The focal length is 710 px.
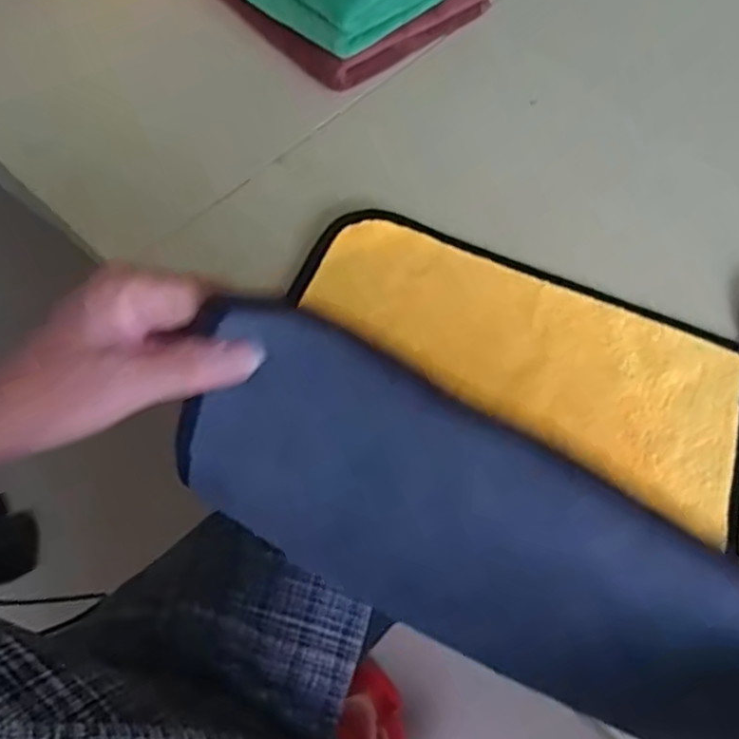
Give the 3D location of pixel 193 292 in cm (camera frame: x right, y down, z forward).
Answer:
(-7.2, -3.2, 28.9)

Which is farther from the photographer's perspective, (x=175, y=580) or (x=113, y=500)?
(x=113, y=500)

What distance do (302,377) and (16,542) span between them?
0.517ft

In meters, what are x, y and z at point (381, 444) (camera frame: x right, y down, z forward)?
(0.005, 0.030, 0.286)

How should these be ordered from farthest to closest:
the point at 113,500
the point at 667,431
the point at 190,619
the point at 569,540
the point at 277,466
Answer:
the point at 113,500 → the point at 190,619 → the point at 667,431 → the point at 277,466 → the point at 569,540

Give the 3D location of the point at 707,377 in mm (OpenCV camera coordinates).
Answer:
(207, 5, 427)

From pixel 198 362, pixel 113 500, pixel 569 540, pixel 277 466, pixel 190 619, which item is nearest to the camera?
pixel 569 540

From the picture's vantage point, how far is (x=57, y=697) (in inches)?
8.93

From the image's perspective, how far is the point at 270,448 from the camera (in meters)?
0.317

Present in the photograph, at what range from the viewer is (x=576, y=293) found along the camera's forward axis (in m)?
0.450

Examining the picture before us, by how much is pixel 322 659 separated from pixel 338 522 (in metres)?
0.229

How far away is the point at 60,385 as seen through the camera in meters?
0.274

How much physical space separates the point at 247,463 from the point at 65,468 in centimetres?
45.1

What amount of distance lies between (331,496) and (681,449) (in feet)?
0.709

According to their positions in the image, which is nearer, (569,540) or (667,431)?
(569,540)

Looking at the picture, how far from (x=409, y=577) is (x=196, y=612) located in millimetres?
214

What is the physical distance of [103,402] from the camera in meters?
0.277

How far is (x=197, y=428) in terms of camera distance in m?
0.323

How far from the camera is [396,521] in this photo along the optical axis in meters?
0.306

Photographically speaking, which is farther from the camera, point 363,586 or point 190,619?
point 190,619

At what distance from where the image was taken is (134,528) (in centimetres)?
71.5

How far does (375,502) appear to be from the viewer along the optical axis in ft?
1.005

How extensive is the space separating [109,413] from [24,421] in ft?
0.113
